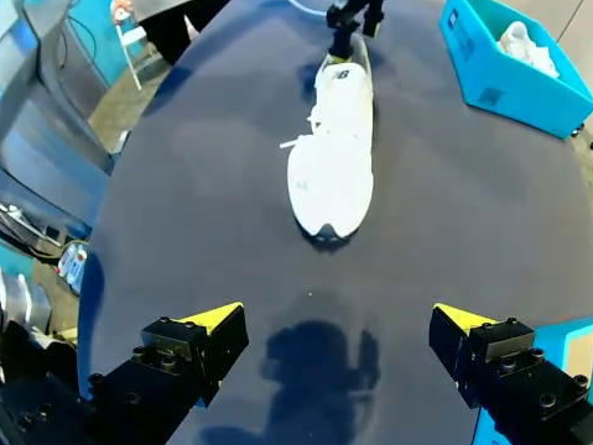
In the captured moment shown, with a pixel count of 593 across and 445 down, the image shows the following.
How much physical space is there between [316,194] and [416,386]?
26.2 centimetres

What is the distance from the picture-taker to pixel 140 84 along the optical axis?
65.38 inches

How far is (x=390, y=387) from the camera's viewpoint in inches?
9.99

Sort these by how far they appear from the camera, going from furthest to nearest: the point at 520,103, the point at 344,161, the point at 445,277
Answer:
1. the point at 520,103
2. the point at 445,277
3. the point at 344,161

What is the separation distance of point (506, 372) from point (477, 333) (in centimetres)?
1.8

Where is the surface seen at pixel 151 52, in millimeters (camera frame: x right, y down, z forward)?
(-1491, -1587, 1841)

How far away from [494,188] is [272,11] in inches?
27.11

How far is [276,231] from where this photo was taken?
333 mm

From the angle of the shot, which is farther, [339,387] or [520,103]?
[520,103]

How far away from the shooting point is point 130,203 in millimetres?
373

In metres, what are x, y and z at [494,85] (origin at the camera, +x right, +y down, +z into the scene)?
(0.338, -0.244, 0.312)

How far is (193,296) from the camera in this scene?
0.316 metres

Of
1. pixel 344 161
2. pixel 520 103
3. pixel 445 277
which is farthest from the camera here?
pixel 520 103

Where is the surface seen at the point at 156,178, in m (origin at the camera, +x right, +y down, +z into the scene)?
(-0.233, -0.068, 0.382)

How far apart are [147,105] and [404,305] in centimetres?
59.1

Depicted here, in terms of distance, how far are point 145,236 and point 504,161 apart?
0.598 metres

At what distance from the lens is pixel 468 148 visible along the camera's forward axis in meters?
0.346

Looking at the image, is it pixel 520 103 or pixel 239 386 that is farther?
pixel 520 103

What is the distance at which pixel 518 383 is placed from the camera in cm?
3.8

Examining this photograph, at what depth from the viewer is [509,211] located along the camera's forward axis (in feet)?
0.999

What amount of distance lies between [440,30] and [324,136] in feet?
1.889

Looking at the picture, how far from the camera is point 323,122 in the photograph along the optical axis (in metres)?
0.278

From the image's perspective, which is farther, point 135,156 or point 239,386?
point 135,156
